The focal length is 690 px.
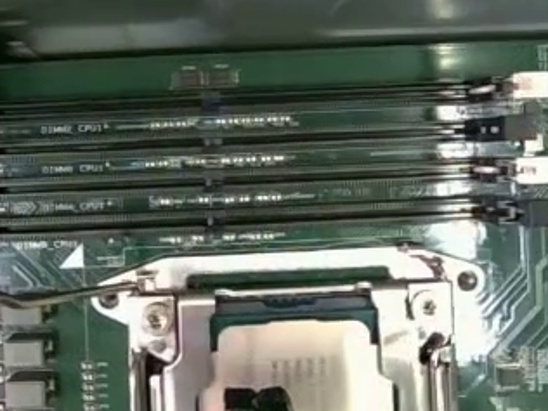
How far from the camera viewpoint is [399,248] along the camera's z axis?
184 mm

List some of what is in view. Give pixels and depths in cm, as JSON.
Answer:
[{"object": "cpu cover", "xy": [411, 316], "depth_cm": 18.2}]

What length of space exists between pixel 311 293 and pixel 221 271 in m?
0.02

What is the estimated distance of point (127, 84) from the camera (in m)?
0.17

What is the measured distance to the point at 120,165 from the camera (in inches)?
6.93

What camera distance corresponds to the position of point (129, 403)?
182 mm

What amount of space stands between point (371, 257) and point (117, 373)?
2.88 inches

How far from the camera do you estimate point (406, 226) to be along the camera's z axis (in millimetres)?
184

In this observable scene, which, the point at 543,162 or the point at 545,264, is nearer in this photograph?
the point at 543,162

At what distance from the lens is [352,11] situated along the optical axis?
147mm

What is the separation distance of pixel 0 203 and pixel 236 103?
0.219 feet

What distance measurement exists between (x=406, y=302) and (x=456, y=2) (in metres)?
0.08

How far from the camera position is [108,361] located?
0.594 ft

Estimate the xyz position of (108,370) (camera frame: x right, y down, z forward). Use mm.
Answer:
(-44, 43, 181)

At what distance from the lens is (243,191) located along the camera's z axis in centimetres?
17.9

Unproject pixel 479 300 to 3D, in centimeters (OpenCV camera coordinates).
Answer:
(5.3, 2.4, 18.9)
